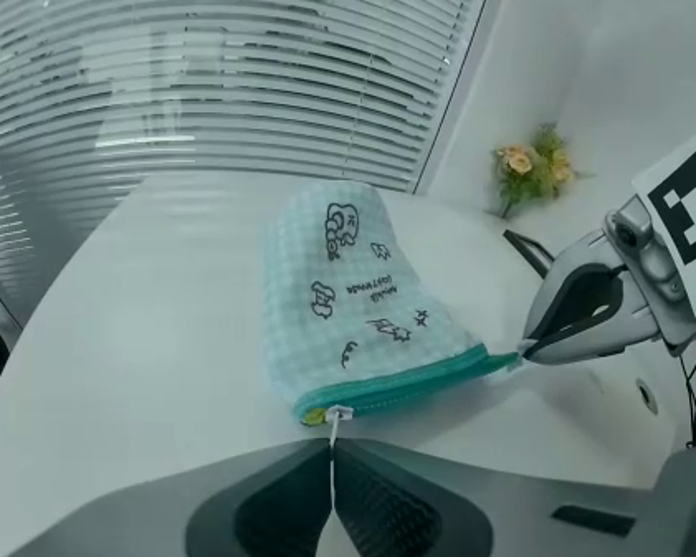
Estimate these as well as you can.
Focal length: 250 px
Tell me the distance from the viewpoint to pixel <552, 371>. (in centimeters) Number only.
19.5
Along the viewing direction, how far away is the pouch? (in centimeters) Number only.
17.5
